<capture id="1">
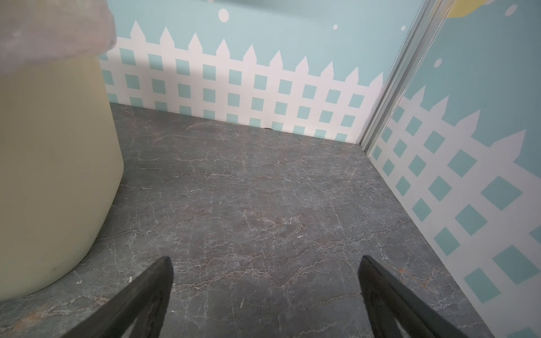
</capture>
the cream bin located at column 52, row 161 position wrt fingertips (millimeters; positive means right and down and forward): [-156, -28, 59]
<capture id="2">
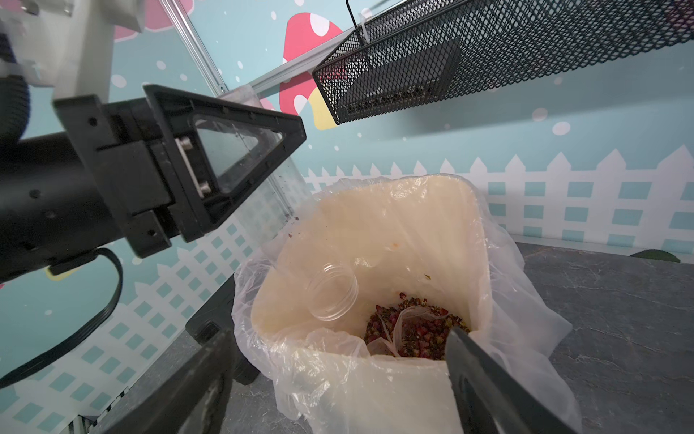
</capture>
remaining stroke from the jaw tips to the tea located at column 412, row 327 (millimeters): 215
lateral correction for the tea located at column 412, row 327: right
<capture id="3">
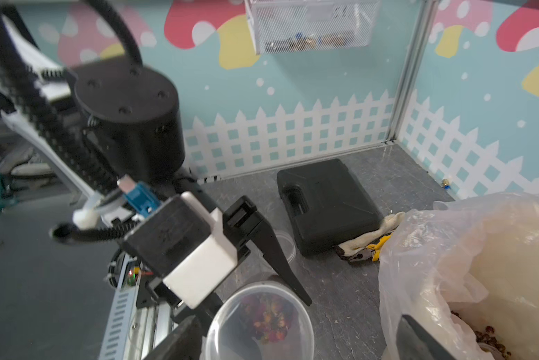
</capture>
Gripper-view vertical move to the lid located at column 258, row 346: down
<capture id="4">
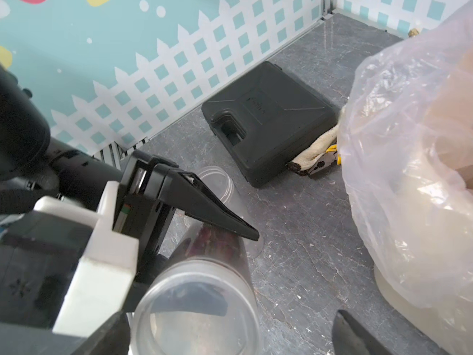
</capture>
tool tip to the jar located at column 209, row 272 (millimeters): 23
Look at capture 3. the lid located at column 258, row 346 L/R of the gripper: left
